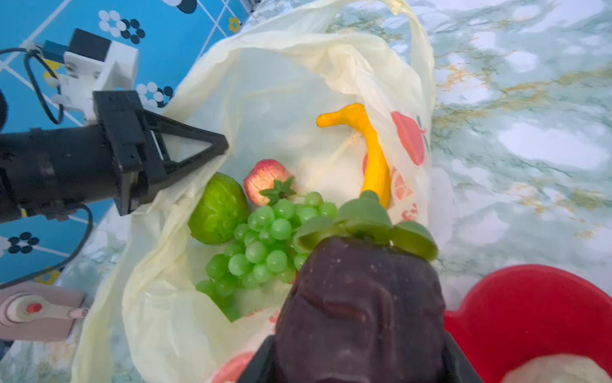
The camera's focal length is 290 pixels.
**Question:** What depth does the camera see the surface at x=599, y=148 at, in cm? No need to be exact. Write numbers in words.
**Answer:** Twenty-two centimetres.

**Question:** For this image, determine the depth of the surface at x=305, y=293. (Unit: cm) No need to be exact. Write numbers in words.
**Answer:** Eight centimetres.

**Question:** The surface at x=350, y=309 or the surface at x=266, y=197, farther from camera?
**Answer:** The surface at x=266, y=197.

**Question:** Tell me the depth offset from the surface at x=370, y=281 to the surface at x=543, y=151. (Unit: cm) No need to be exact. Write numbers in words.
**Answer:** Sixteen centimetres.

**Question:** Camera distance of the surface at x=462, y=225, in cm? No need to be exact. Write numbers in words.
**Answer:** Twenty-four centimetres.

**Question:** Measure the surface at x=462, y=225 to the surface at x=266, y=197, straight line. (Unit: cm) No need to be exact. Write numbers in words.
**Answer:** Nineteen centimetres.

